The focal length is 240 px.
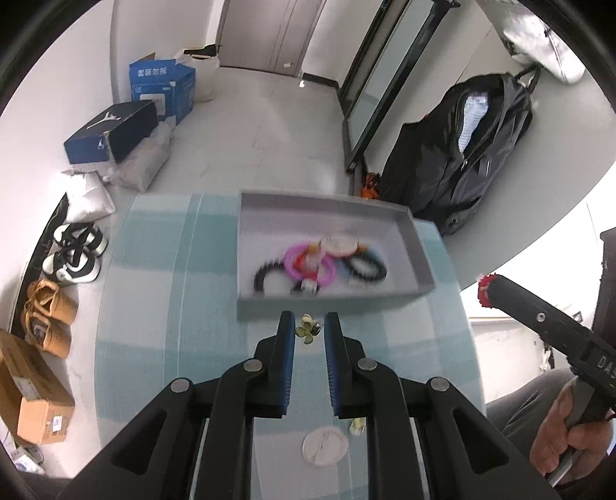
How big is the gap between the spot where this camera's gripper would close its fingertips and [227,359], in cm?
9.5

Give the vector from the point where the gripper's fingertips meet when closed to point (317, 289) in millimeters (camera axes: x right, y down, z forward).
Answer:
(9, -11, 84)

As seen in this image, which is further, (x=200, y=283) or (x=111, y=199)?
(x=111, y=199)

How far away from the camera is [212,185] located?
80.7 cm

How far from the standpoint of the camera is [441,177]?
1.295ft

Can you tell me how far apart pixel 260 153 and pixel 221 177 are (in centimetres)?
24.4

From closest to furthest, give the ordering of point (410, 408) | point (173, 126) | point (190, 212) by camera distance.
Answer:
point (410, 408), point (190, 212), point (173, 126)

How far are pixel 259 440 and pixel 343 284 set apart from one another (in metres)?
0.171

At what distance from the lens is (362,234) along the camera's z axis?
0.890 ft

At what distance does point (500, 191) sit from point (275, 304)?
0.502 metres

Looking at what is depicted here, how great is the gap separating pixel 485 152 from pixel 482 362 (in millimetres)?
951

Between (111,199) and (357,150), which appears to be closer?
(111,199)

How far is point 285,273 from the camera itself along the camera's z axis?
0.755 ft

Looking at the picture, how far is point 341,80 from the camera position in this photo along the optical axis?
1690 mm

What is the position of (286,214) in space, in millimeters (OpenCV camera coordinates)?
(-20, -46, 226)

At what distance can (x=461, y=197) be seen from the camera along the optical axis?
1.308 ft

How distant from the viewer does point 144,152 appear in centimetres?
63.9

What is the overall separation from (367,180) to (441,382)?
0.914m

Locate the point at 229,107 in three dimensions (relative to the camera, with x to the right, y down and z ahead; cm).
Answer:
(-46.4, -92.6, 113.8)

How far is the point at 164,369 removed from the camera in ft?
0.513

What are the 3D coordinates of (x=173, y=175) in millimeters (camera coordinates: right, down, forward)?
(-523, -338, 772)

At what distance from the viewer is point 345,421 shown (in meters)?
0.179

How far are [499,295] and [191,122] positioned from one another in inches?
53.34

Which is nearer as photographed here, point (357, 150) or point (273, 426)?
point (273, 426)

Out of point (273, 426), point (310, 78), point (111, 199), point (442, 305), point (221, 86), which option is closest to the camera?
point (273, 426)

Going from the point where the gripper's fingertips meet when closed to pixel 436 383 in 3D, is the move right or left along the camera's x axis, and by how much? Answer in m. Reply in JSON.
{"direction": "right", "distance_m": 0.044}

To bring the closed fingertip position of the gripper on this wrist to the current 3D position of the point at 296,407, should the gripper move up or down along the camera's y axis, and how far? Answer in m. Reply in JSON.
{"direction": "down", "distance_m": 0.089}
